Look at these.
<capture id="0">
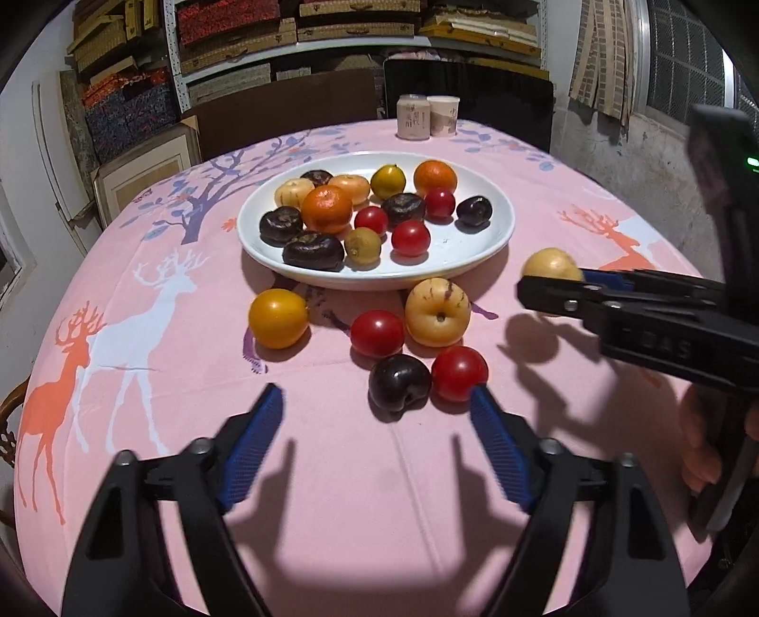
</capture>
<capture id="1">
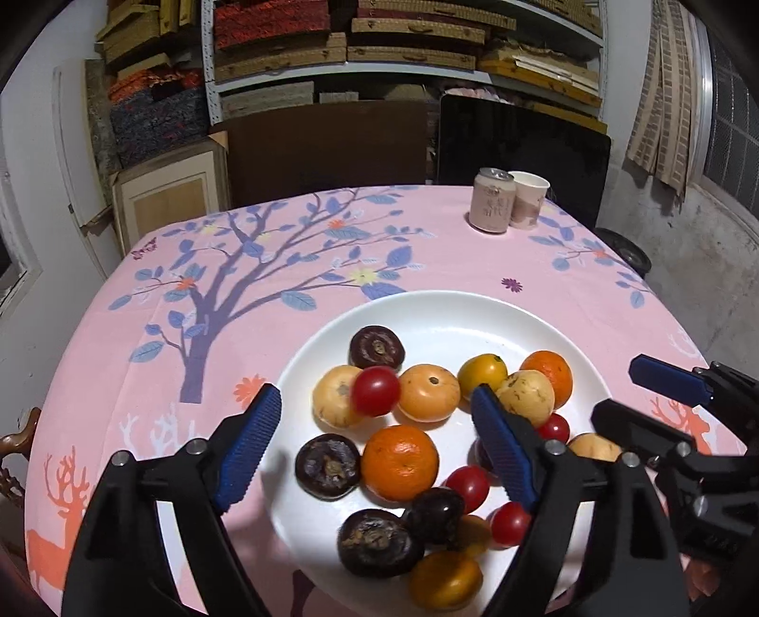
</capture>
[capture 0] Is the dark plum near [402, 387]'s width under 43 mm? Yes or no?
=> Yes
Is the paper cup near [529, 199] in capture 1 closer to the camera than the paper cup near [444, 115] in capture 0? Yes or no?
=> Yes
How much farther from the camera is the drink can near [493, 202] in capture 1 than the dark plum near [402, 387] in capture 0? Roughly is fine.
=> 234 mm
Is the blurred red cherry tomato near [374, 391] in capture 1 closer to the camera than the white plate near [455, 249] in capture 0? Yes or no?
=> Yes
